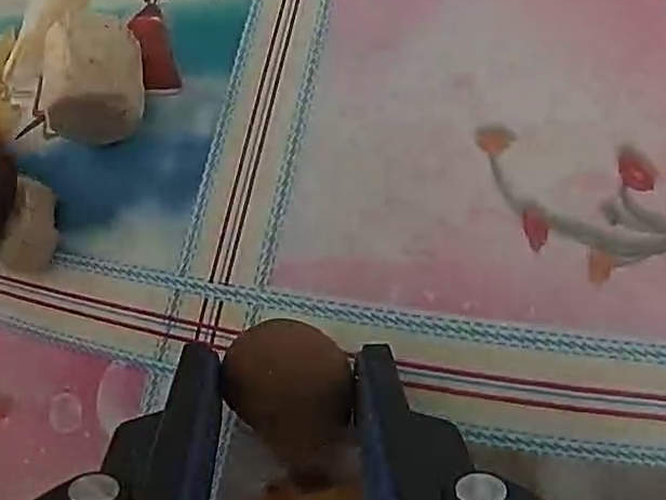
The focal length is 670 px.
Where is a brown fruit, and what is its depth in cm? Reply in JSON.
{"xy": [284, 370], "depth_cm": 11.5}
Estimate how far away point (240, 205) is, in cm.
15.1
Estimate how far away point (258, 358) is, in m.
0.12
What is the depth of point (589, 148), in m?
0.13
